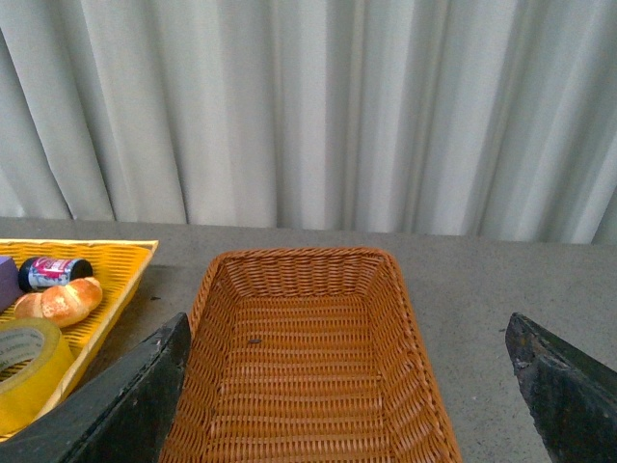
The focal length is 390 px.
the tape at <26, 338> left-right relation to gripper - Left.
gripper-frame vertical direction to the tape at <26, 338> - Down.
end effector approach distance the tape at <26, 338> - 21.6 centimetres.
